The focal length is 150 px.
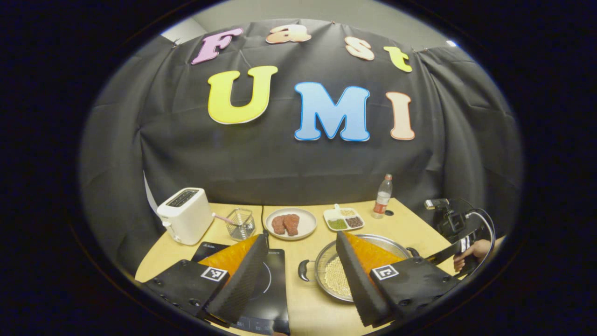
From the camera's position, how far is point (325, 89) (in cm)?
60.1

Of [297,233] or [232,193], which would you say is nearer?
[297,233]

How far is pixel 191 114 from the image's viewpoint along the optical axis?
55.8 cm

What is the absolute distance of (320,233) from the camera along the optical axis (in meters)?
0.55

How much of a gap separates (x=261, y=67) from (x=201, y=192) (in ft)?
2.32

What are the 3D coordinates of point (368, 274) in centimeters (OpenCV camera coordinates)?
(4.5, 7.7, 6.5)

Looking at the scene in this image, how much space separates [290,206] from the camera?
782mm

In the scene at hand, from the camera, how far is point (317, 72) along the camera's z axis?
0.57m

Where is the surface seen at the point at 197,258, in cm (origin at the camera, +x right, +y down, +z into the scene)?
(-32.2, 31.5, 30.4)

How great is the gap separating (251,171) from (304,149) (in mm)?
279

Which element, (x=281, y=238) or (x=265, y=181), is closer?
(x=281, y=238)

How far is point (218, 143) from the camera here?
0.62m

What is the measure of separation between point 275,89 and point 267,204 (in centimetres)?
65.2

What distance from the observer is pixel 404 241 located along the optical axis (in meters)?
0.41

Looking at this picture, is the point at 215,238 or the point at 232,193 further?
the point at 232,193

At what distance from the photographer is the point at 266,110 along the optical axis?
60.5 centimetres

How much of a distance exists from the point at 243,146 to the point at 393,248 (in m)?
0.74

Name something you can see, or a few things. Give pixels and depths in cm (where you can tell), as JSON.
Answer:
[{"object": "cooktop", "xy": [268, 284]}, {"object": "small glass basket", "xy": [240, 224]}, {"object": "white toaster", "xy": [183, 221], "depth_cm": 37.0}, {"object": "pot", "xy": [332, 273]}]
